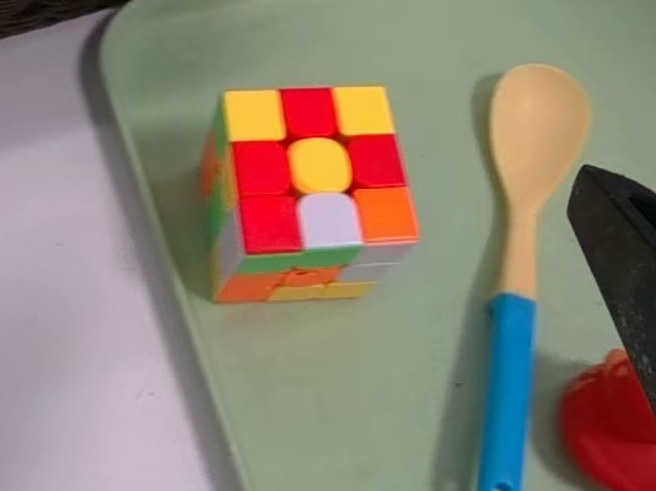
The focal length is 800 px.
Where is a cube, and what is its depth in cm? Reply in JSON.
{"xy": [308, 210], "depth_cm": 23.8}
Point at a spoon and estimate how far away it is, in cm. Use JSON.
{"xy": [538, 124], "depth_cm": 32.1}
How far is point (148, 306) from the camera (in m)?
0.280
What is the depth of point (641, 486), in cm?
25.7
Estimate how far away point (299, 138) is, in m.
0.248
